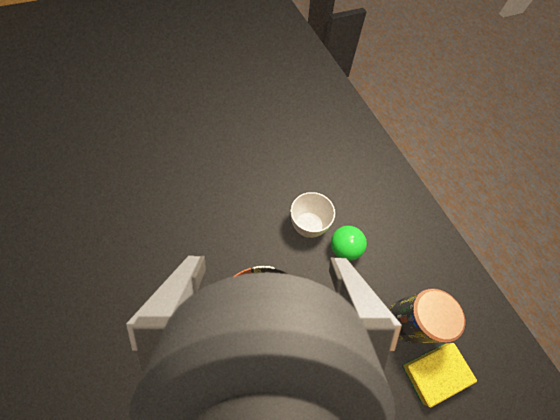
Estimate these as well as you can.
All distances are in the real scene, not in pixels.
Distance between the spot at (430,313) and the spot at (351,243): 6.3 in
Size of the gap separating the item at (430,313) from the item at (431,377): 0.7 in
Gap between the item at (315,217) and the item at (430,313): 6.9 in
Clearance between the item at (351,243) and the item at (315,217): 0.5 in
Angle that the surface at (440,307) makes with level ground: 0°
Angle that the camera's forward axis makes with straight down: 27°
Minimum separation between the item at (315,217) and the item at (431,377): 10.1 in
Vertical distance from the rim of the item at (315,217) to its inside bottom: 2.5 in
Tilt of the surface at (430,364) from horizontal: 0°
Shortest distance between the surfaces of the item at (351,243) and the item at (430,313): 3.9 in
